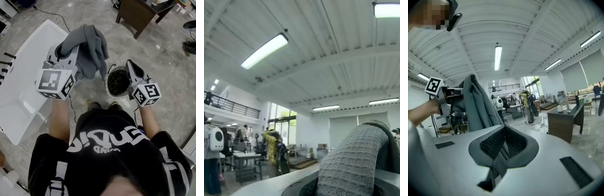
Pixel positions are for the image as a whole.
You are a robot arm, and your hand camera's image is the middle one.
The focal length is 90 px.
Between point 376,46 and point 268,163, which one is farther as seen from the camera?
point 268,163

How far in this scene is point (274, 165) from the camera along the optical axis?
6.222 ft

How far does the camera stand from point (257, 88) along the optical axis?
10.501 ft

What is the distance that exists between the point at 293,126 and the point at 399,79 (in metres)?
5.36

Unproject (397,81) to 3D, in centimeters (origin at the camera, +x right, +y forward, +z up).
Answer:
(291.2, 209.1, 70.9)

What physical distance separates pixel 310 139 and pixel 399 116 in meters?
5.13

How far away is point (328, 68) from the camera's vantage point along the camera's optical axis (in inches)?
92.95

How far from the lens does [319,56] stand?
2.05 metres

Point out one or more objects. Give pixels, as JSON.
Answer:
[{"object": "cloth", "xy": [353, 158]}]

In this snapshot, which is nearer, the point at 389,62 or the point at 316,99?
the point at 389,62

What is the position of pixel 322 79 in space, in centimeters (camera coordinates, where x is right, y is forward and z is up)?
(58.1, 279.5, 54.5)

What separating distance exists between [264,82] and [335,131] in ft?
14.23

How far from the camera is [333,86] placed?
3.04 m

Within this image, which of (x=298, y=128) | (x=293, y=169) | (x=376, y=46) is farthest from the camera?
(x=298, y=128)

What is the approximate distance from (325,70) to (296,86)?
1190 mm

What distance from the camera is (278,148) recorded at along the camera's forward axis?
208.6 centimetres

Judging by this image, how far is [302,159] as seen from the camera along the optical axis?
4.32 m

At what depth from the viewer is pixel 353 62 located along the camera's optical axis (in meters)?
2.00
